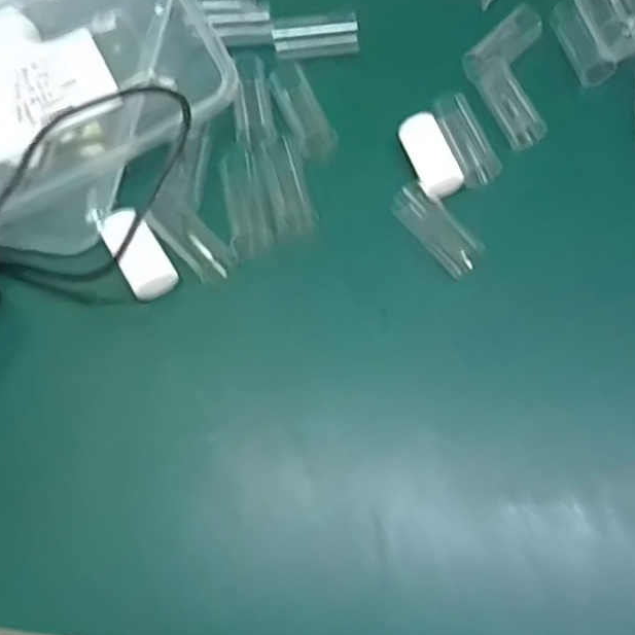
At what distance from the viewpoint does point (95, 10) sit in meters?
0.387

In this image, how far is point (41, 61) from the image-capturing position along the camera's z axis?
0.379 metres

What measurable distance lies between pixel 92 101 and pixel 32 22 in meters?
0.074

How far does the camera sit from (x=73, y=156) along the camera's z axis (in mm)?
369

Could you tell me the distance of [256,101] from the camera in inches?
14.63

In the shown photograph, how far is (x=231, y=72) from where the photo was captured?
361mm

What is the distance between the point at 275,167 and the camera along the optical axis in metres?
0.357

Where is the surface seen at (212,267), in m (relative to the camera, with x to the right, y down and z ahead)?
(-0.048, -0.025, 0.339)

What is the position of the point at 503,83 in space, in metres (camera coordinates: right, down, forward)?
(0.104, -0.129, 0.362)

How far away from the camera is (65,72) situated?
372 mm

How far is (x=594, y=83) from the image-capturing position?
1.203 feet

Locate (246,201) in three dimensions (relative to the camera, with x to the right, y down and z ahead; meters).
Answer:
(-0.033, -0.059, 0.350)

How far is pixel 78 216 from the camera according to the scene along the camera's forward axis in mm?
380
